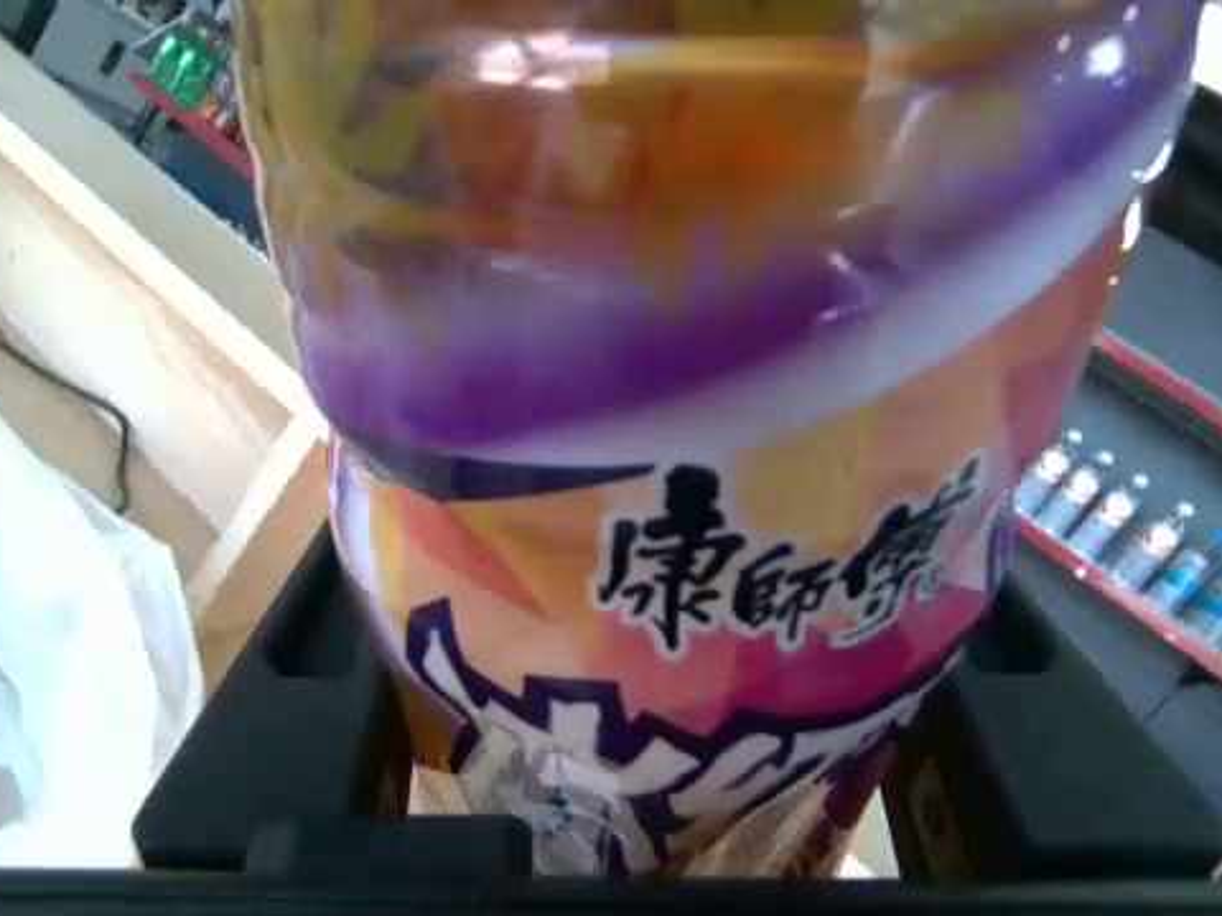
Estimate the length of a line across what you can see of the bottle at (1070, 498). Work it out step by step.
True size ≈ 19.6 cm
Edge pixels: (1045, 530), (1108, 454)
Apparent size = √((1108 − 1045)² + (530 − 454)²) = 99 px
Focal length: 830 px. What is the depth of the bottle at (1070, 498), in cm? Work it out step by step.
Depth = focal length × true size / apparent size = 830 × 19.6 / 99 = 164.3 cm
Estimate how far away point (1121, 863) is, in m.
0.06
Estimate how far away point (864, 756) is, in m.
0.08
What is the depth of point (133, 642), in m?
0.31
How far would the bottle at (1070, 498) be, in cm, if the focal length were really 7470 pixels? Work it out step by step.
Depth = focal length × true size / apparent size = 7470 × 19.6 / 99 = 1478.9 cm
